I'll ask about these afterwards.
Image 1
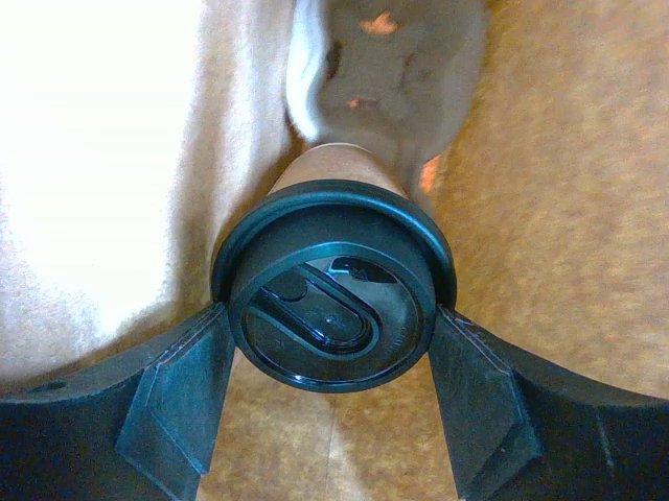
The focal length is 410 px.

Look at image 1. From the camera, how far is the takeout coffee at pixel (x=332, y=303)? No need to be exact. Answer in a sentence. That's 133 mm.
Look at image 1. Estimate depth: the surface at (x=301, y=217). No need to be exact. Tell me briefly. About 126 mm.
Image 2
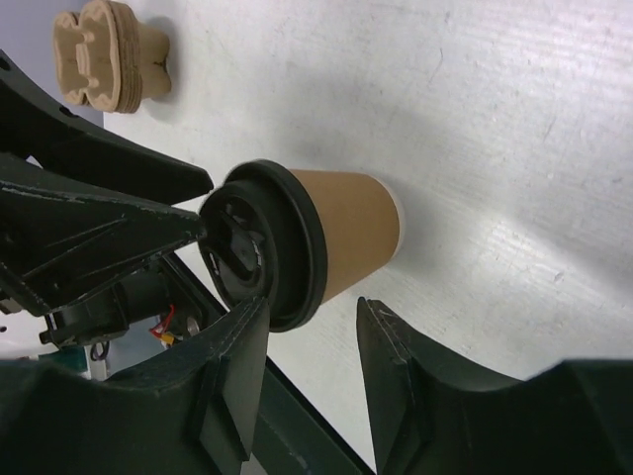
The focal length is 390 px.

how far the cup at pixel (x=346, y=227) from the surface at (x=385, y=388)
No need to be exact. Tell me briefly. About 113 mm.
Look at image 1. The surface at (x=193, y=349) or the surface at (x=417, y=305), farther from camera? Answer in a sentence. The surface at (x=417, y=305) is further.
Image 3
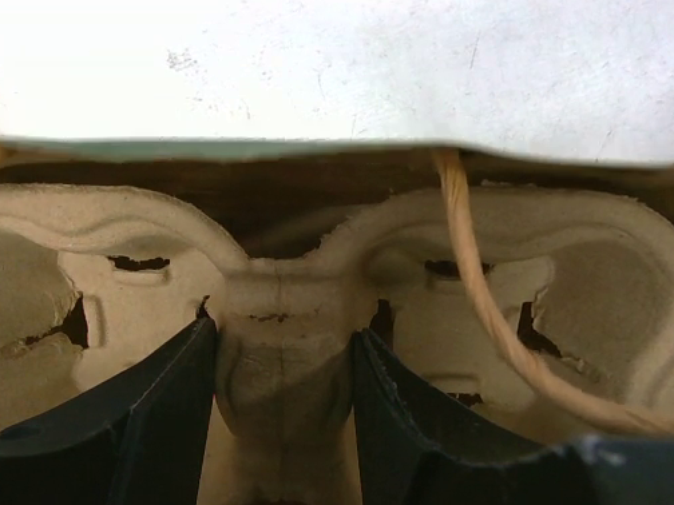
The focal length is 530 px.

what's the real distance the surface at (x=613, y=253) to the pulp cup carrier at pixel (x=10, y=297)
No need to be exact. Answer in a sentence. I get 161 mm.
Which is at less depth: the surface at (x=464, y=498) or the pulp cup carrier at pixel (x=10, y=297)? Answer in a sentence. The nearer one is the surface at (x=464, y=498).
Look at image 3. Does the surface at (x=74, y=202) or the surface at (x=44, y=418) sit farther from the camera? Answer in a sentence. The surface at (x=74, y=202) lies farther out.
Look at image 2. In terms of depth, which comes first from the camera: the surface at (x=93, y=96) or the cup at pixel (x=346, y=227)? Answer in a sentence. The cup at pixel (x=346, y=227) sits closer.
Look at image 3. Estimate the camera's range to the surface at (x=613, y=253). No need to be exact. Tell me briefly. Looks like 137 mm.
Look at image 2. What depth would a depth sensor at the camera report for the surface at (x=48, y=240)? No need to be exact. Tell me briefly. 173 mm.
